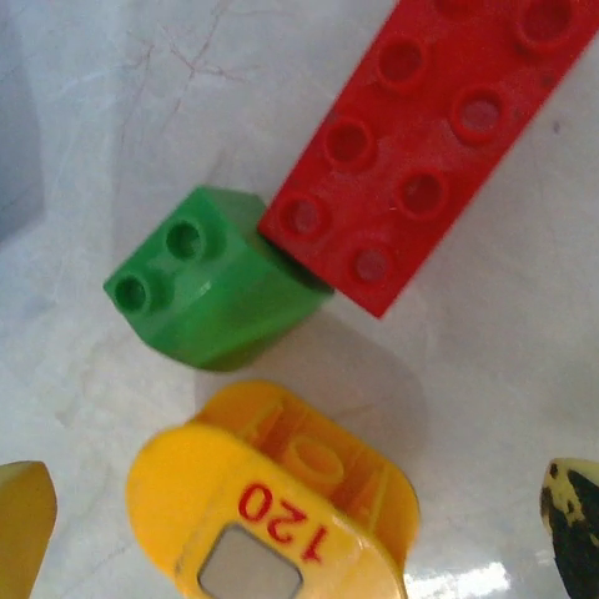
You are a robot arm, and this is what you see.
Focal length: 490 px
[request] Please state the horizontal and vertical adjustment that aligns the gripper's axis with the red studded plastic brick at (457,74). (Unit: mm)
[reply] Right: 27 mm; up: 71 mm.
[request] Is the small green brick at (207,292) less than 67 mm from the gripper's fingertips?
[reply] Yes.
[request] What distance separates the red studded plastic brick at (457,74) from the camera? (Unit: mm)
[reply] 82 mm.
